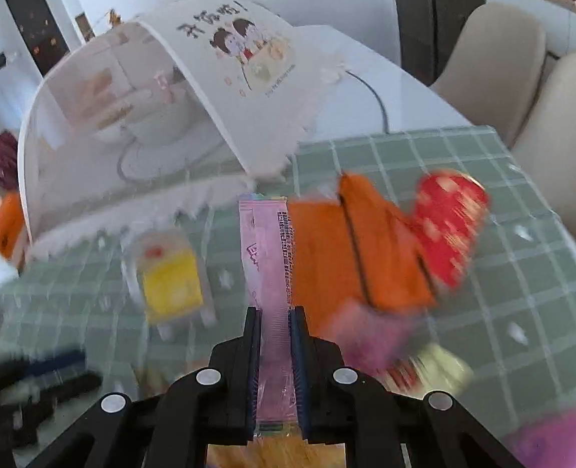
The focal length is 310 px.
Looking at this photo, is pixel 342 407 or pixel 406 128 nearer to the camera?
pixel 342 407

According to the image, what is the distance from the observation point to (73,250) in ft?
1.19

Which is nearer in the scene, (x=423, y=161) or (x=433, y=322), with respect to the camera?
(x=433, y=322)

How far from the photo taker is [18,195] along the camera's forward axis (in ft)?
1.33

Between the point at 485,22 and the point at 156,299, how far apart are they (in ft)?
3.67

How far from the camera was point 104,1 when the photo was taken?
121.9cm

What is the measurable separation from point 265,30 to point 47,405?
0.56 meters

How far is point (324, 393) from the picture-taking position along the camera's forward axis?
2.90 inches

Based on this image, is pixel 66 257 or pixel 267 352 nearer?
pixel 267 352

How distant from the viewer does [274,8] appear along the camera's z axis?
4.854ft

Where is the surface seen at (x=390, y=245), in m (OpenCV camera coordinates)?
(0.072, 0.008, 0.210)

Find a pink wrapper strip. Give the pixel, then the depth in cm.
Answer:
(265, 254), 13.7 cm

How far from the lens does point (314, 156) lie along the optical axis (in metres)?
0.38

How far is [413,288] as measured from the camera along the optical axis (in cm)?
18.9

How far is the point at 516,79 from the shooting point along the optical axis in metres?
0.60

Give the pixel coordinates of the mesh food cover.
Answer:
[152,103]

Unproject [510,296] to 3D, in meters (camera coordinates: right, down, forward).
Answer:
(0.194, 0.052, 0.214)

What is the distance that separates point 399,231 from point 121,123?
511 mm

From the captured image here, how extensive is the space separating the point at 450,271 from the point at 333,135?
10.48 inches
